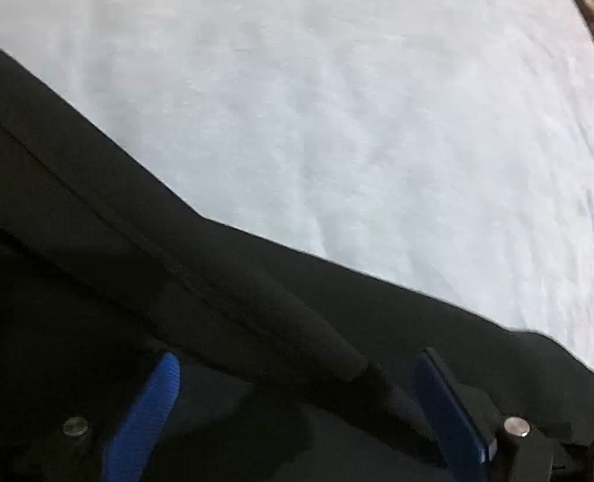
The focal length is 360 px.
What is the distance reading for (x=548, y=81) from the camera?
40.5 centimetres

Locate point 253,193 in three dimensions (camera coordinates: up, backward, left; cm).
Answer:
(2.5, -18.5, 2.2)

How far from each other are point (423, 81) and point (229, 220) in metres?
0.208

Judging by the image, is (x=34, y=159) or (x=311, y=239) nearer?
(x=34, y=159)

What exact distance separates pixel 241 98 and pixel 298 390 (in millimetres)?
159

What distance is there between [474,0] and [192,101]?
17.37 inches

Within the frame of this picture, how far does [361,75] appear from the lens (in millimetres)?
238

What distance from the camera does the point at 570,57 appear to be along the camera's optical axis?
49.7cm

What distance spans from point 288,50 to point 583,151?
0.472m

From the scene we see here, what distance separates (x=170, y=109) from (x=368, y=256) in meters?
0.139

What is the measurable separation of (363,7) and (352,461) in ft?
1.096

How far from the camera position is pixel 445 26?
31.2cm

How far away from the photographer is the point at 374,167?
22.2 cm

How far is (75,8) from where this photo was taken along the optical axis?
16.2cm

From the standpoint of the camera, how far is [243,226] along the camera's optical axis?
179mm

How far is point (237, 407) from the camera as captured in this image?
0.144m

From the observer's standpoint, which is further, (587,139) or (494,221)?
(587,139)

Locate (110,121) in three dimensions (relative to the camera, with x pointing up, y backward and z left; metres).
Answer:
(0.063, -0.161, 0.096)

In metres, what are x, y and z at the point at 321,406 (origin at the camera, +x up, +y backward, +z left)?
(-0.078, -0.158, -0.012)

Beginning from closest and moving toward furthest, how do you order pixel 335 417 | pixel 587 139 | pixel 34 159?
pixel 34 159 → pixel 335 417 → pixel 587 139

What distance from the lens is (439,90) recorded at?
0.273 m

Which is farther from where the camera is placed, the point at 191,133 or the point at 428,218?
the point at 428,218

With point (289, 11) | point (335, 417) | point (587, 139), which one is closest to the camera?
point (335, 417)
